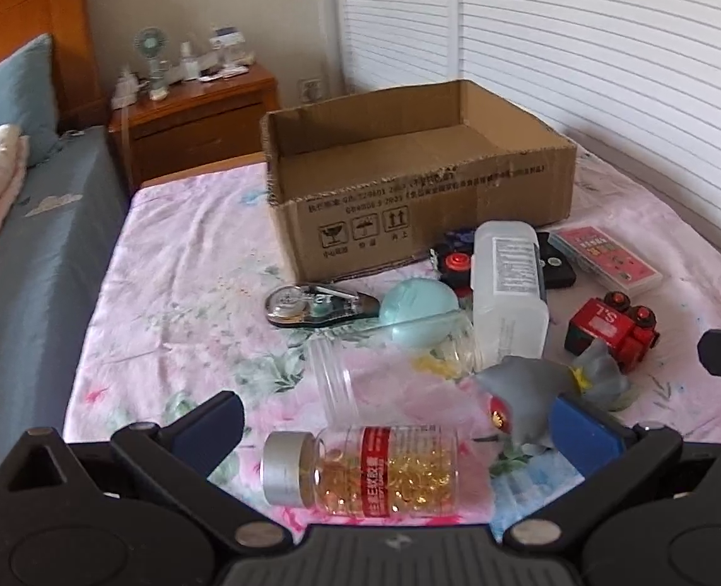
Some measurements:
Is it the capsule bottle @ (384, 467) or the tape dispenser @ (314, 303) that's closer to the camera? capsule bottle
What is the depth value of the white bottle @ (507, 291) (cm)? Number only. 25.1
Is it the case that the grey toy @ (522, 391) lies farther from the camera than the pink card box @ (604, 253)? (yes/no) No.
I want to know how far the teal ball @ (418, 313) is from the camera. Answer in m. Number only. 0.307
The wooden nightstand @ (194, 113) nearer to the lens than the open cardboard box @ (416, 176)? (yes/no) No.
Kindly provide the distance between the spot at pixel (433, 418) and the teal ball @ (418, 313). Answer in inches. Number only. 2.8
